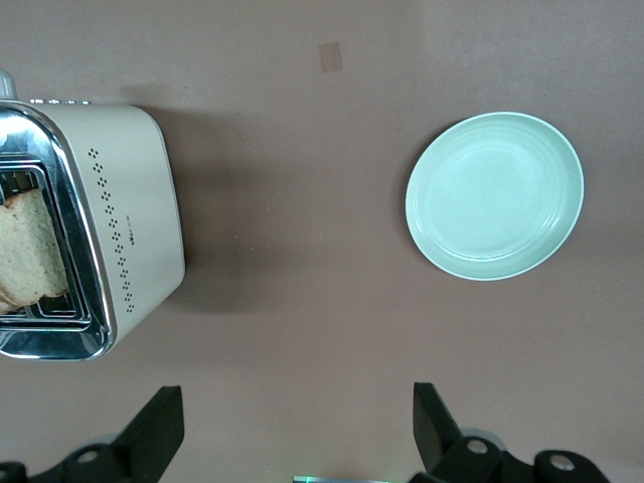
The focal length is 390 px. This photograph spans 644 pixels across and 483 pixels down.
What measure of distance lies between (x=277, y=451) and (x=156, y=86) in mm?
577

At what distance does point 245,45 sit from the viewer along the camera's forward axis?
0.44 meters

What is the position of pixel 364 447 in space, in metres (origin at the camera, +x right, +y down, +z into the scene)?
(0.063, 0.323, 0.621)

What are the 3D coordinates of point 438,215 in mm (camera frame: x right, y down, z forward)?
(137, -36, 475)

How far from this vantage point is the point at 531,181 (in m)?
0.45

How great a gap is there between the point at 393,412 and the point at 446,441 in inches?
20.55

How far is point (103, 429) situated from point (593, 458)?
791mm

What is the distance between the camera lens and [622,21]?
0.40 metres

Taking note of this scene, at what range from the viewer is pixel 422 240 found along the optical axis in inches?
18.83

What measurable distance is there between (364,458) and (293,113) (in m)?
0.54

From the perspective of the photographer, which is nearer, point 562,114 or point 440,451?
point 440,451

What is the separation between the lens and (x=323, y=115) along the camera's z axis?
45.9 cm

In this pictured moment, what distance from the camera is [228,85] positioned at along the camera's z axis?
1.505ft

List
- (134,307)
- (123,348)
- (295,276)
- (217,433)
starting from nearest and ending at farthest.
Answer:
(134,307)
(295,276)
(123,348)
(217,433)

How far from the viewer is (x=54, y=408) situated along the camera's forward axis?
66.3 centimetres

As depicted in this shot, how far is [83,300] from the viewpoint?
368 millimetres

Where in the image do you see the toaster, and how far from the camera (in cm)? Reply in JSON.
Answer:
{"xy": [122, 222], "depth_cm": 38.6}
